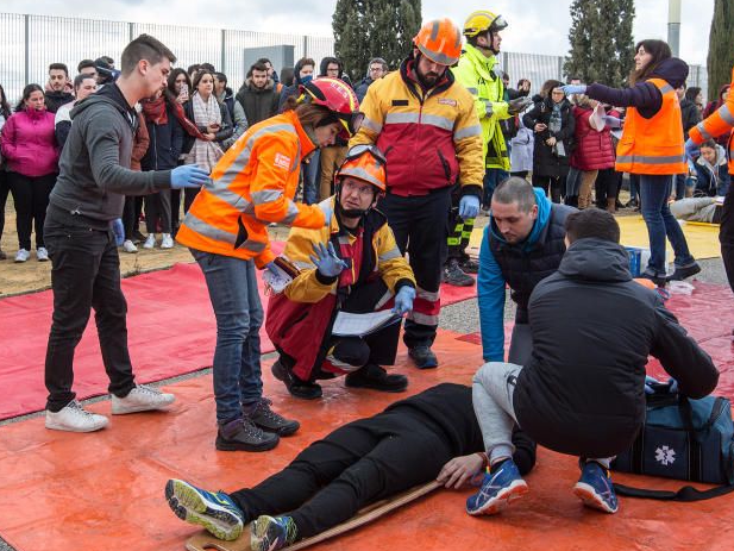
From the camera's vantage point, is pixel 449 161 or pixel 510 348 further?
pixel 449 161

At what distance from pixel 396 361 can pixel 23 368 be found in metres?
2.27

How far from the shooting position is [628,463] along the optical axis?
13.4ft

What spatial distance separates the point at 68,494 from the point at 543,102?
31.6 ft

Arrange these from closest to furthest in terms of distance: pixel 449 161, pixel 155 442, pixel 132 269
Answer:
pixel 155 442 → pixel 449 161 → pixel 132 269

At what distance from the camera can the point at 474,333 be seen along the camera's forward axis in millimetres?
6593

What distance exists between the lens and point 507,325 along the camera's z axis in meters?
6.83

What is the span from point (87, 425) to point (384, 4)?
14624mm

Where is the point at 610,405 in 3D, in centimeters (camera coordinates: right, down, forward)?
(87, 46, 343)

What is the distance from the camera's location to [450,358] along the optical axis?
5.94 meters

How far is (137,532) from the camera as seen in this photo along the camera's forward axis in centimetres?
343

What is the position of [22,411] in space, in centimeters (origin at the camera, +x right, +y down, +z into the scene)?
(-178, 70, 480)

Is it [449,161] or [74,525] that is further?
[449,161]

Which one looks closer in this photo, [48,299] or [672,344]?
[672,344]

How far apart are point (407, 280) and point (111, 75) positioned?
3.94 meters

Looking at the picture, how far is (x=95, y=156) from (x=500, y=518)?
2270 millimetres

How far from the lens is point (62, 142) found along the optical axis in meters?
8.75

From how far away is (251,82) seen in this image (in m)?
11.5

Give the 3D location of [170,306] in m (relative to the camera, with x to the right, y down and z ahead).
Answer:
(-1.53, 0.24, 7.29)

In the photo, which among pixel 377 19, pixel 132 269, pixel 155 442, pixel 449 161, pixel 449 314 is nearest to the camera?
pixel 155 442

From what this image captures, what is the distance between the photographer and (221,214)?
13.8 feet

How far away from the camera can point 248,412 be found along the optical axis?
453cm

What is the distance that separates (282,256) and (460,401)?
52.6 inches
